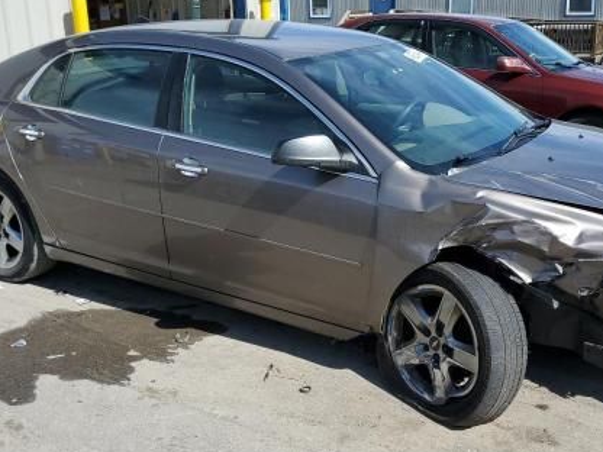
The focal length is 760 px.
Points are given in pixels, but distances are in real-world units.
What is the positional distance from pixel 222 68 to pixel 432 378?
1.83m

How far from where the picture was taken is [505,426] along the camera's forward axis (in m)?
3.26

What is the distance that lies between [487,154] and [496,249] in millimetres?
686

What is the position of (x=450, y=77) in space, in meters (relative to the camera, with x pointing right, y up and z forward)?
(0.87, 0.87, 4.40)

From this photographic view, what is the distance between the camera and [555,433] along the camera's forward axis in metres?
3.19

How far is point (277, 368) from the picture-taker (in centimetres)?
380

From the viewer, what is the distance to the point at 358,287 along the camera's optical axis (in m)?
3.41

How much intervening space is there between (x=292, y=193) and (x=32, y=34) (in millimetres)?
8743

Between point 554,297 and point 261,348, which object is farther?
point 261,348

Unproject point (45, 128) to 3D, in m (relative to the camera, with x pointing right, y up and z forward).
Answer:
(-1.45, 0.56, 4.40)

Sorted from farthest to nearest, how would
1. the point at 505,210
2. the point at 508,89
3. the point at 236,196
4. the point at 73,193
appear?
the point at 508,89 → the point at 73,193 → the point at 236,196 → the point at 505,210

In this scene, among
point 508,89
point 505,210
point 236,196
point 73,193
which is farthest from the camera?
point 508,89

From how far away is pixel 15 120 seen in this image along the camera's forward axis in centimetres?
456

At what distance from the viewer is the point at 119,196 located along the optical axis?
13.5 feet

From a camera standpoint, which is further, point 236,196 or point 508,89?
point 508,89

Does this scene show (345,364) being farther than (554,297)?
Yes

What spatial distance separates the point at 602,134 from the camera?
4.20m

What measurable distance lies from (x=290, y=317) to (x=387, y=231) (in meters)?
0.75

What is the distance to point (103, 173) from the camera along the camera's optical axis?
415cm

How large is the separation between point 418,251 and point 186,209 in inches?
49.9

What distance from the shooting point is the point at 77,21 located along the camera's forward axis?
11.2m

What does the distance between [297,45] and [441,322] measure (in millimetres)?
1672

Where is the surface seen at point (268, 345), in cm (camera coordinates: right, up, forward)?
(-17, -63, 404)
